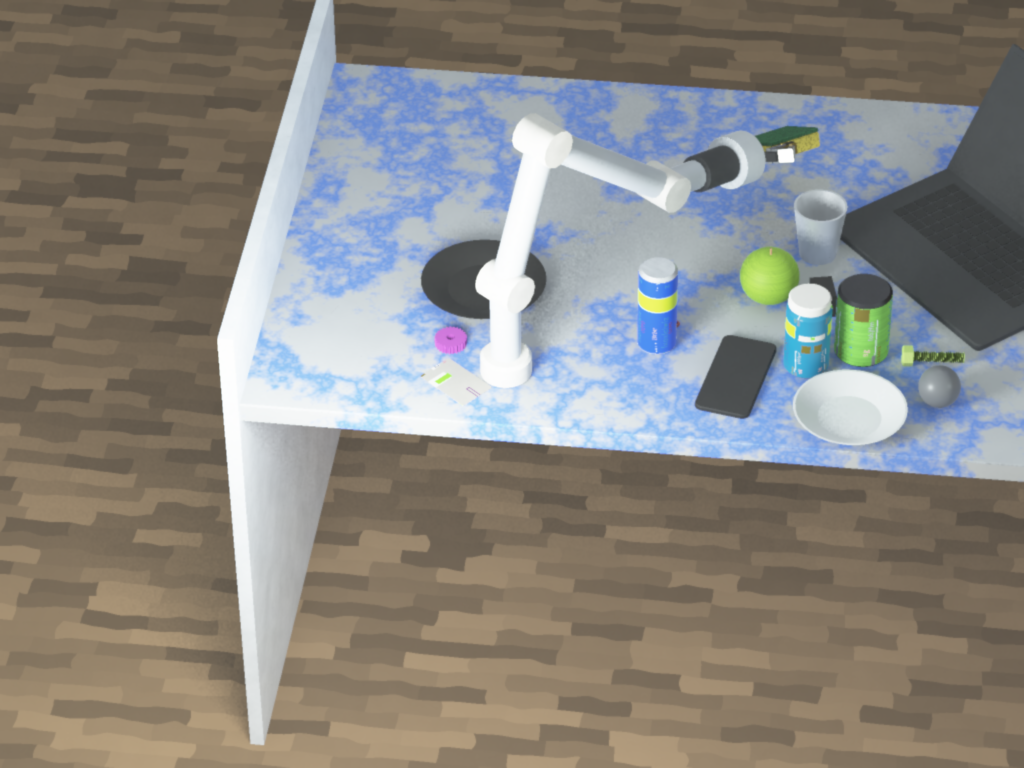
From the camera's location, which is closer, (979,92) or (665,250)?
(665,250)

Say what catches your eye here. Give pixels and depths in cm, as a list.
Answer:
- cup (819, 225): 498.1 cm
- card (456, 381): 485.7 cm

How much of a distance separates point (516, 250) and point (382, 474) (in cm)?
103.3

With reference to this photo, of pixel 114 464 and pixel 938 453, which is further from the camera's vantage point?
pixel 114 464

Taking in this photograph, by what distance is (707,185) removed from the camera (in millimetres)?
4970

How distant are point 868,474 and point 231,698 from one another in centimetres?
109.0

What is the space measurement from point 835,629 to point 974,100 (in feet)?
4.52

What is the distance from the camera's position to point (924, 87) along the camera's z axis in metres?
6.45

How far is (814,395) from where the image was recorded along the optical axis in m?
4.81

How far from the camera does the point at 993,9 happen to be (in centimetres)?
663.4

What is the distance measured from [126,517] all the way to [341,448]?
1.201 feet

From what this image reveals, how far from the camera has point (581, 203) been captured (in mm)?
5150

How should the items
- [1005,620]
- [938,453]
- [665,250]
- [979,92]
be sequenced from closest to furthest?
[938,453] → [665,250] → [1005,620] → [979,92]

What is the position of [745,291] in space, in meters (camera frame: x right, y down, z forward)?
(0.322, -0.128, 4.957)

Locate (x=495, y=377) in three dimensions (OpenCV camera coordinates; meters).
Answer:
(-0.022, -0.009, 4.835)

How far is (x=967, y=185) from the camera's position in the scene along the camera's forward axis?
5.16m

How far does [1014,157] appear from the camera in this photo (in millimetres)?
5100

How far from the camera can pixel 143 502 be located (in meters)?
5.64
